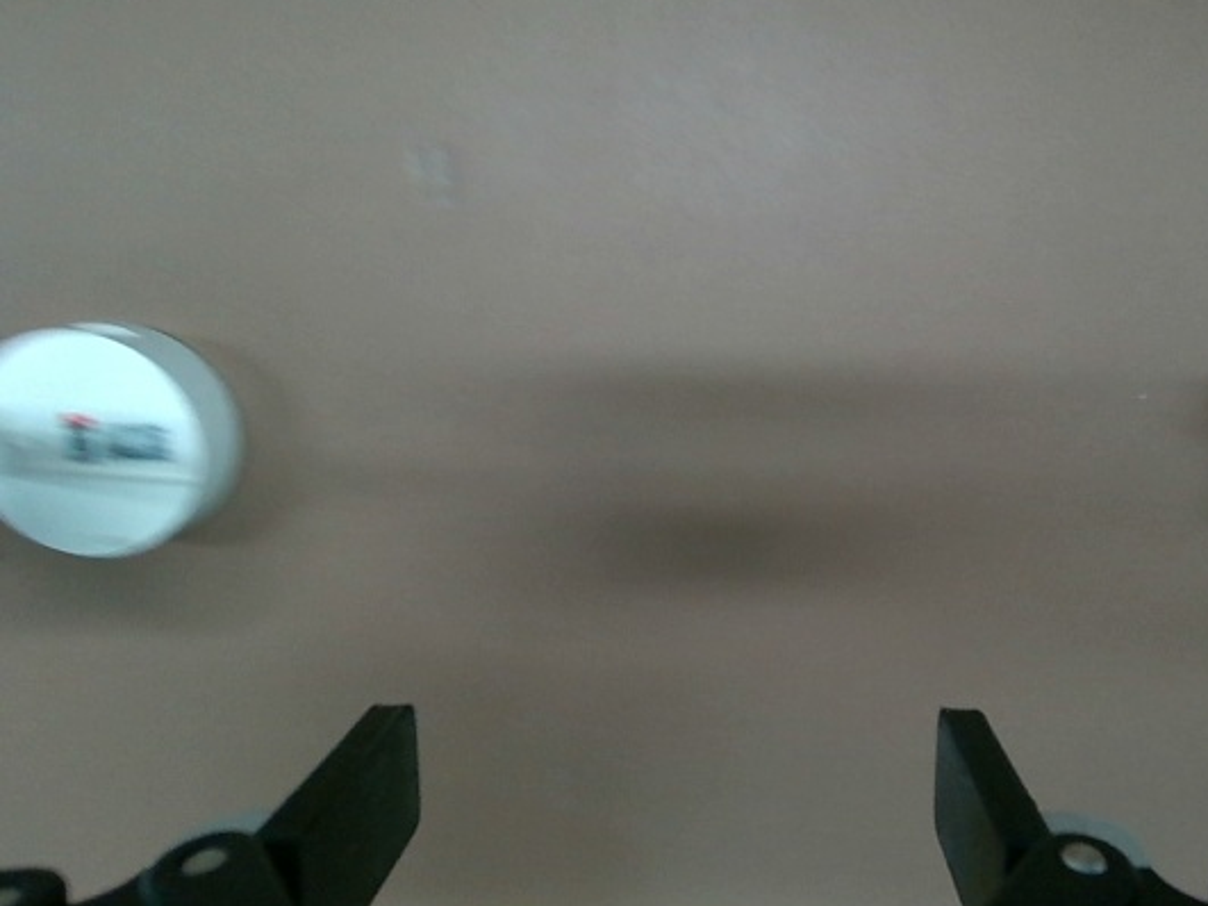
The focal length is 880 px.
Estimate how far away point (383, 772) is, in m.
0.136
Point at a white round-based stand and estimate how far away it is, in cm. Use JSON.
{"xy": [119, 424], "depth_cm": 45.1}
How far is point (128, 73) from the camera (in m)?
0.444
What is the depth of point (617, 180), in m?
0.457
